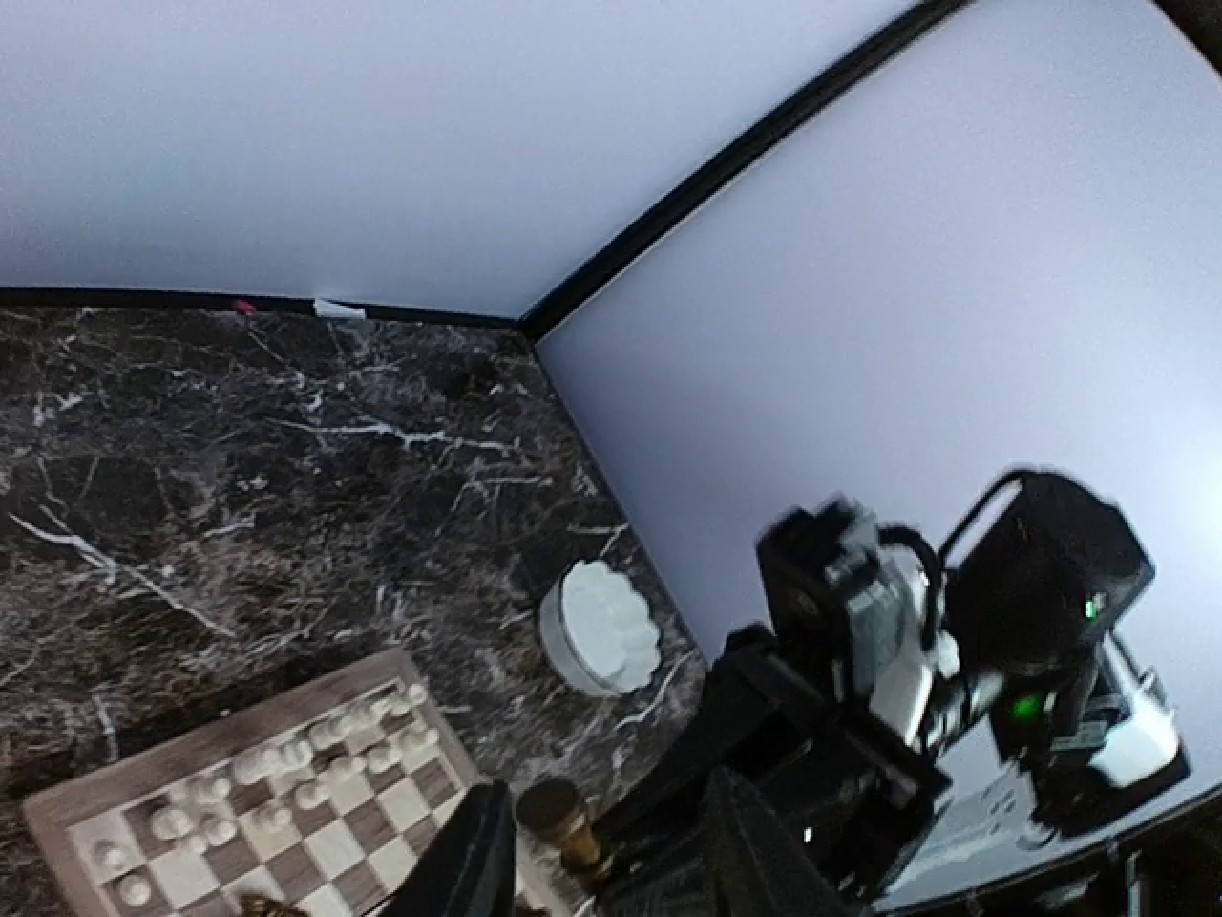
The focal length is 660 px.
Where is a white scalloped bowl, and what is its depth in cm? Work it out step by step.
Position in the image: (600, 635)
Endpoints: (573, 568), (622, 692)
Span in the image = √((622 - 573)² + (692 - 568)²) = 133 px
Actual span ≈ 12.8 cm
Depth = focal length · actual span / span in the image = 660 · 12.8 / 133 = 63.5 cm
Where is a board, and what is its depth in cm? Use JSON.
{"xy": [346, 851], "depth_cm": 32.9}
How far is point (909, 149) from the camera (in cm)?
65.9
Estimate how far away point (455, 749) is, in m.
0.43
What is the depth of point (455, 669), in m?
0.50
